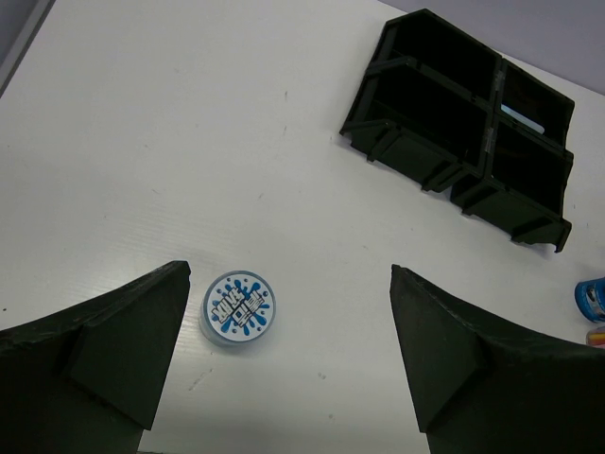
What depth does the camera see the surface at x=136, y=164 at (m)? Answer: It's roughly 0.408 m from the lens.
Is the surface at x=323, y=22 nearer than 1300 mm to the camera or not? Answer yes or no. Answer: yes
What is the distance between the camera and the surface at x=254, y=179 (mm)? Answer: About 446 mm from the camera.
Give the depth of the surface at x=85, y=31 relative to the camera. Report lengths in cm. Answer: Somewhere near 44.3 cm.
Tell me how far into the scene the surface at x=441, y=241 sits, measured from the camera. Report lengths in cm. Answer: That's 50.2 cm.
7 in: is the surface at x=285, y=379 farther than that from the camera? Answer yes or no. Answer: yes
